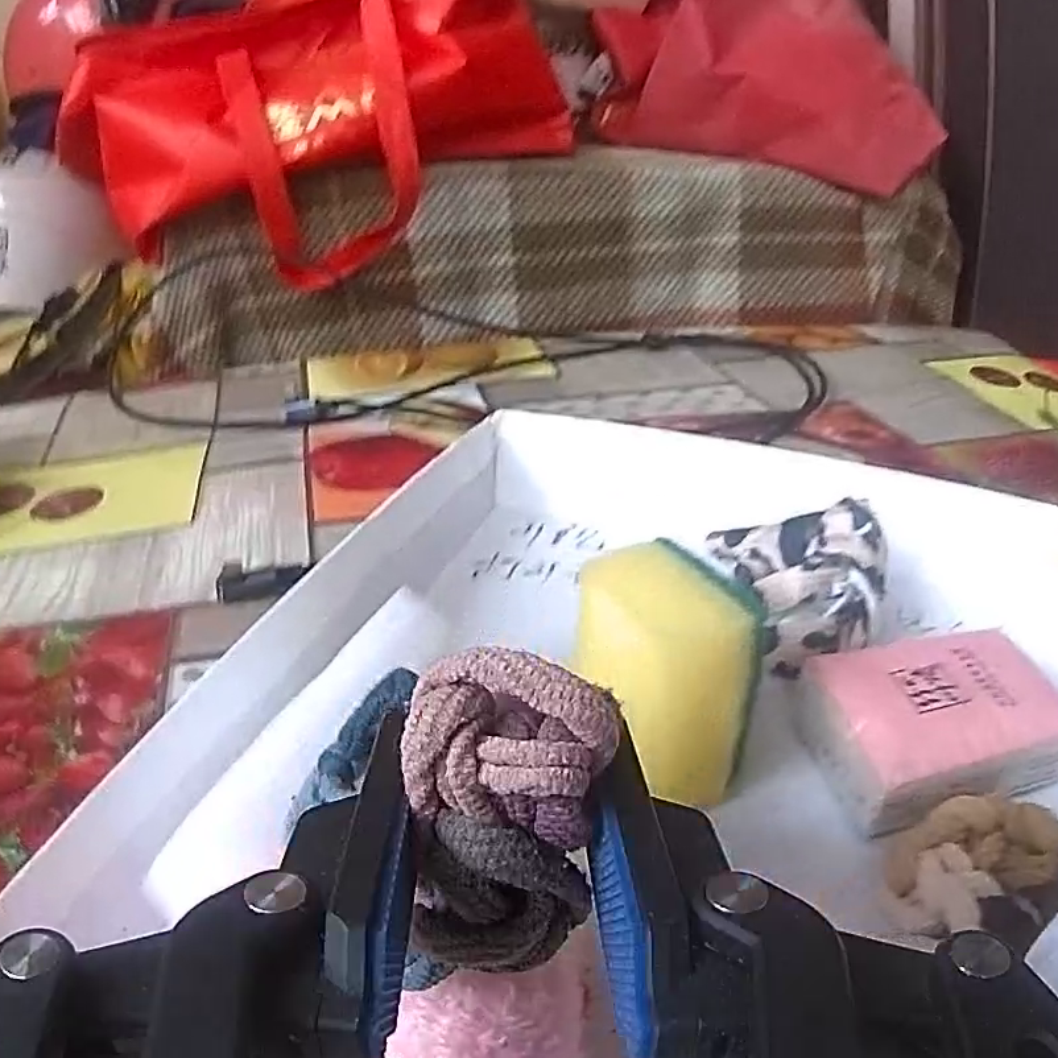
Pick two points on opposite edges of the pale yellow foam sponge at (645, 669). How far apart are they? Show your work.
Real size ≈ 4.5 cm
Edges: (571, 662), (756, 681)
Size in the image = √((756 - 571)² + (681 - 662)²) = 186 px
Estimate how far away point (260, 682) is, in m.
0.201
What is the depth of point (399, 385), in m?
0.482
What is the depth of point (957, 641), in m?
0.205
